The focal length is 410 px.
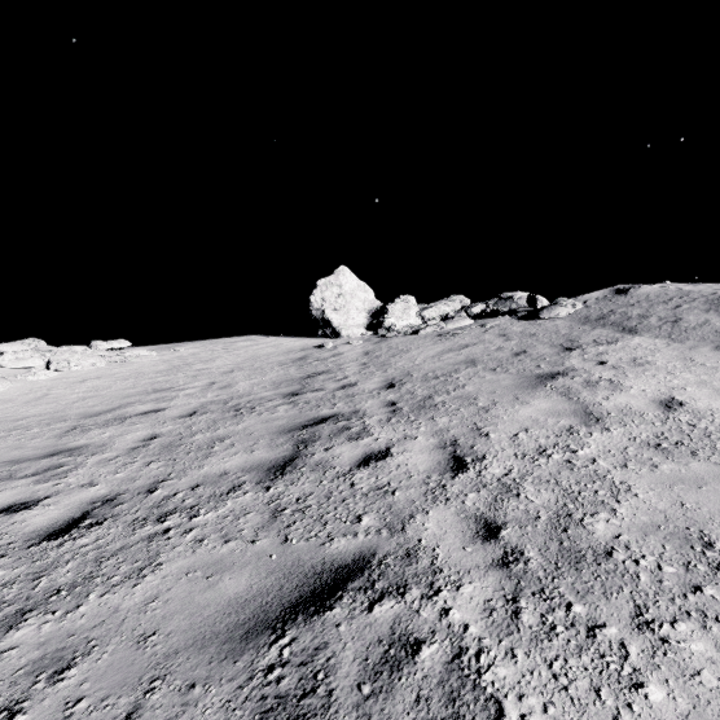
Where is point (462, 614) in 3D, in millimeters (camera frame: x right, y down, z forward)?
(612, 1507, 2487)

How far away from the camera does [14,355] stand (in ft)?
45.6

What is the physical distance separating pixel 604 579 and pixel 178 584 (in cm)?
294

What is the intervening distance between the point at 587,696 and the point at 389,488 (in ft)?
8.32

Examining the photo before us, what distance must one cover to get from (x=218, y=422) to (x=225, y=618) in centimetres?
526

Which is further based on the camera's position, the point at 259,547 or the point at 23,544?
the point at 23,544

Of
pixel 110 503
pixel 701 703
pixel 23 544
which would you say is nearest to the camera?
pixel 701 703

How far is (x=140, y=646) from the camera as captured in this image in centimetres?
253

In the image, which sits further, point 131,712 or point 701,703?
point 131,712

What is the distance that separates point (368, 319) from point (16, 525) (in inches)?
546

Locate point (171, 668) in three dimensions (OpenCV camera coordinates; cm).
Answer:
(-103, 169, 233)

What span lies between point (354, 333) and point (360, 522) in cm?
1281

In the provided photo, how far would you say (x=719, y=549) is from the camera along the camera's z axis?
278 cm

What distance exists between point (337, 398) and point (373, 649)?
6.11m

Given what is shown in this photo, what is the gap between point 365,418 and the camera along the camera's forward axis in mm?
6779

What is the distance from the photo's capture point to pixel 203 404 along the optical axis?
9.22 metres

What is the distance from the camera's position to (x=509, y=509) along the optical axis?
364cm

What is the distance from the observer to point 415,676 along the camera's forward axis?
2111 millimetres

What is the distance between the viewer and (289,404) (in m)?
8.30

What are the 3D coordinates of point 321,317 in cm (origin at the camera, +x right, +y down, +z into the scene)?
(-157, -174, 1709)

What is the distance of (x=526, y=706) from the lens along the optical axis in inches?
74.9

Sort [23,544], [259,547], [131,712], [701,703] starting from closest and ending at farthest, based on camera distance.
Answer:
[701,703] < [131,712] < [259,547] < [23,544]

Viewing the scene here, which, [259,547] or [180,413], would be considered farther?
[180,413]
